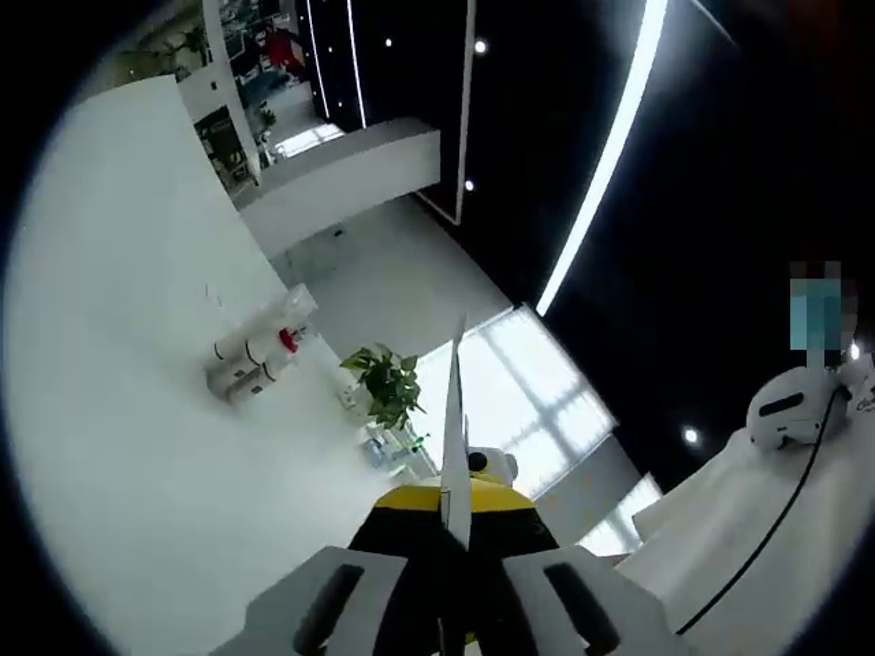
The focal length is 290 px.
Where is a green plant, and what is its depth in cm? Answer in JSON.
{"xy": [387, 376], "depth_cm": 114.6}
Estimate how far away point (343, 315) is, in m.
2.88
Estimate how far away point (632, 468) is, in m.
2.51
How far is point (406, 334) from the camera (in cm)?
286.5
